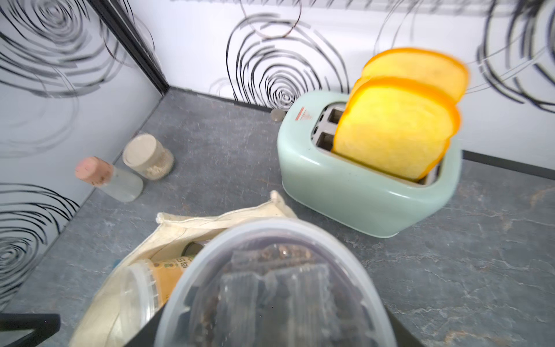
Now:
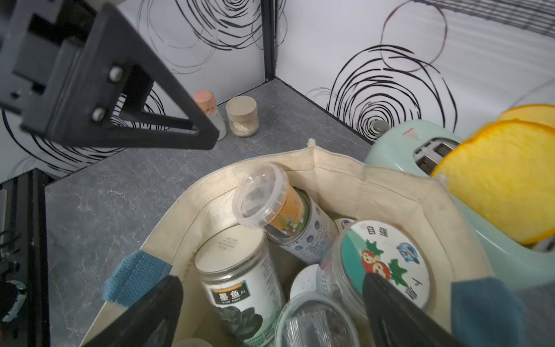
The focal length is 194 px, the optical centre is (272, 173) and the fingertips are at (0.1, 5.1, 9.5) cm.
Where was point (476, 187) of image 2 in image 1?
[369, 147]
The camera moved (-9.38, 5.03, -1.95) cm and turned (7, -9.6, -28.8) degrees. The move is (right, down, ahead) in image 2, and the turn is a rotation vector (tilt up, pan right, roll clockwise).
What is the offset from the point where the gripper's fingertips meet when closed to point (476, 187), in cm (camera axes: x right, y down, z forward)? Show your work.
In image 1: (369, 147)
Lens distortion: small
Corrected for the turn = (369, 147) rotated by (-7, 9.6, 28.8) degrees = (408, 233)
Parallax in x = 408 - 476 = -68 px
Pixels from centre = 408 - 272 = 136 px
Depth = (focal length * move right - pixels from centre * move ahead) / parallax = (194 * (-9.38) - 136 * (-1.95)) / (-68) = (-1819.72 - (-265.2)) / (-68) = -1554.52 / (-68) = 22.9 cm
Right of the camera = (x - centre x) * depth / focal length = (476 - 272) * 22.9 / 194 = 24.1 cm
Down from the camera = (y - centre y) * depth / focal length = (187 - 173) * 22.9 / 194 = 1.7 cm
From the fingertips = (right, down, depth) - fingertips = (24.1, 1.7, 22.9) - (0.1, 5.1, 9.5) = (24.0, -3.4, 13.4) cm
Would the fingertips close on that exact spot? no
